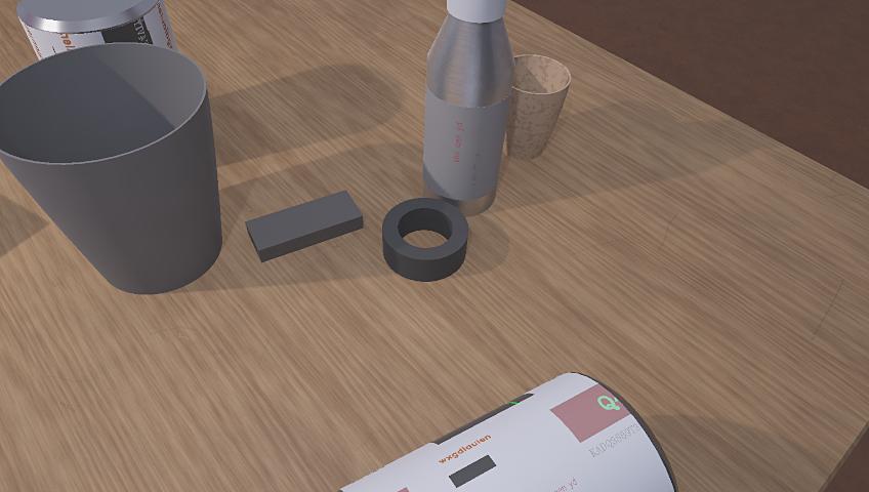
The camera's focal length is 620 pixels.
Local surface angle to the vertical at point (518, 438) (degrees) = 68
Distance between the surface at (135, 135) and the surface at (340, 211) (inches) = 5
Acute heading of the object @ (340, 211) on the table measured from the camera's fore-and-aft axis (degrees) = 59
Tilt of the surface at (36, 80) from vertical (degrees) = 5
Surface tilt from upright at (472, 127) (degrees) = 0
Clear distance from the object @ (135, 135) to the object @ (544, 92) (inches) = 7
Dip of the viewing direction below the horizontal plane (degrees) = 48
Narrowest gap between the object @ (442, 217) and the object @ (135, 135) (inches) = 4
